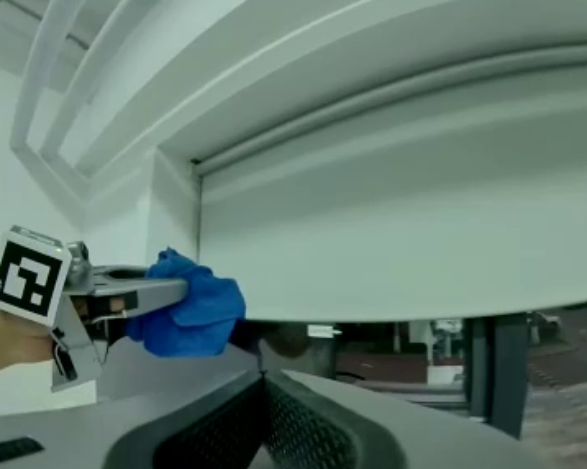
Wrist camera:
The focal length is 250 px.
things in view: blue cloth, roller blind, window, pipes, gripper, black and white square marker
(1) From this vantage point, how far off is point (120, 91)? No need to be exact.
Solution: 93 centimeters.
(2) Looking at this photo, what's the depth of the cloth @ (189, 304)? No need to be exact.
Solution: 26 centimeters.
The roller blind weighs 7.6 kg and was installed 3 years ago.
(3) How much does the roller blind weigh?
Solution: The roller blind weighs 7.6 kg.
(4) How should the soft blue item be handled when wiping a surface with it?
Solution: Grip it firmly and wipe gently
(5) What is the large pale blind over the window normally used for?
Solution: Blocking out sunlight
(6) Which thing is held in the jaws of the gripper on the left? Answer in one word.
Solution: Cloth
(7) how far is it point (294, 28) to the cloth @ (189, 304)
No need to be exact.
Solution: 79 centimeters.
